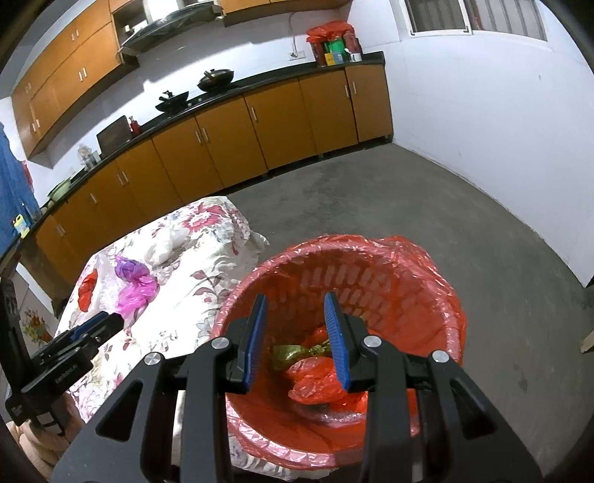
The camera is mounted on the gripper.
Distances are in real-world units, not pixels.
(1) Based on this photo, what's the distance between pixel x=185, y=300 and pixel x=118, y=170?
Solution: About 177.7 cm apart.
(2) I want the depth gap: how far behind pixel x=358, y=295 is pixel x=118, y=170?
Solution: Pixel x=118, y=170 is farther by 100.5 cm.
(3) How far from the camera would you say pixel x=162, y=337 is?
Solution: Roughly 26.0 cm.
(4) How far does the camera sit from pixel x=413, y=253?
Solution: It's roughly 26.6 cm from the lens.
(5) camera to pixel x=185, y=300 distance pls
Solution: I'd say 30.3 cm.
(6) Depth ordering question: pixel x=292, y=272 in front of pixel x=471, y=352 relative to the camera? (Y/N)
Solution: Y.
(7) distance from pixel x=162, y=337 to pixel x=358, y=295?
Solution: That's roughly 30.7 cm.
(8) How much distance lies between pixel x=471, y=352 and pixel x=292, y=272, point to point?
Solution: ~67.6 cm
